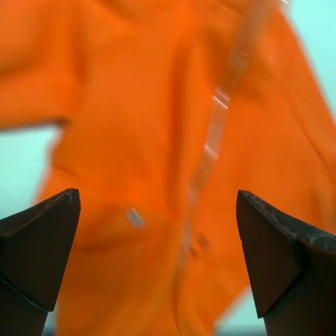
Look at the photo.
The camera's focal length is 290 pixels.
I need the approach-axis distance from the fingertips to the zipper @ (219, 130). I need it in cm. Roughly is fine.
20cm from the fingertips.
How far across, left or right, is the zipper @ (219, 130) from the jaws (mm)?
Should be 76mm right.
